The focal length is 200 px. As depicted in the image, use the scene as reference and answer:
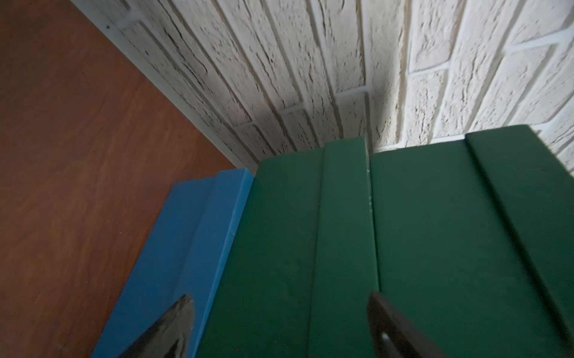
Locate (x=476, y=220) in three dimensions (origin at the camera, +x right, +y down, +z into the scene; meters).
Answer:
(0.125, 0.022, 0.130)

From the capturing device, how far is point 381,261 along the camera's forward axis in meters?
0.135

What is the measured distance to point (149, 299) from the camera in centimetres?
18.3

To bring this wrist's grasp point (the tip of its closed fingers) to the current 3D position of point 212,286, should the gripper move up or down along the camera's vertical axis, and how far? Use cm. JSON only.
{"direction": "down", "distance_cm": 2.6}

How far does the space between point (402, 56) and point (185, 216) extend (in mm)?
300

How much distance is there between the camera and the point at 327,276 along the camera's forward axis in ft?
0.437

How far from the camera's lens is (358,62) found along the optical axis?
0.800 feet

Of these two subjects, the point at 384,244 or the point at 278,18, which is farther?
the point at 278,18

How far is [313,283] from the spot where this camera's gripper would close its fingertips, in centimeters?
4.6

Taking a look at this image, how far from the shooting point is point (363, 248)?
0.135 m

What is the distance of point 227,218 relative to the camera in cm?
18.8

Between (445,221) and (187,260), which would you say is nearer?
(445,221)

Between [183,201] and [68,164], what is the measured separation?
10.1 cm

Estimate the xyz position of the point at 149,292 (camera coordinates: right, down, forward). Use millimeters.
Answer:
(-124, 96, 187)

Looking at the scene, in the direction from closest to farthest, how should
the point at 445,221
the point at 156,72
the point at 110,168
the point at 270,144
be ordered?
the point at 445,221, the point at 110,168, the point at 156,72, the point at 270,144

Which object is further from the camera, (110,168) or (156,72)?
(156,72)

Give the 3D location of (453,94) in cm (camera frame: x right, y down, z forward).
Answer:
(22.5, -11.0, 26.5)

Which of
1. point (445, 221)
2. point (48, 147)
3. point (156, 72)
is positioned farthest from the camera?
point (156, 72)

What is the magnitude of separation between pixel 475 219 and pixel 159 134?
324mm

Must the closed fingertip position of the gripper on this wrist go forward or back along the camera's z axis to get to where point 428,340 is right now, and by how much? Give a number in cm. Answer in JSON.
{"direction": "back", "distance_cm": 3.0}

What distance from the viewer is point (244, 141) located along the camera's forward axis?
1.274ft

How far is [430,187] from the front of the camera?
15.2 cm

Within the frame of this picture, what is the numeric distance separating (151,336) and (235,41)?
268mm

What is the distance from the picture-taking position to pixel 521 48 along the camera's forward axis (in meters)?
0.213

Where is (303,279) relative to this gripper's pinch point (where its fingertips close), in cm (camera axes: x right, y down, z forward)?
(1.4, 1.3, 4.5)

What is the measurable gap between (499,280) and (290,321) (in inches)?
4.76

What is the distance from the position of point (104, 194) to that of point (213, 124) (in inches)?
7.70
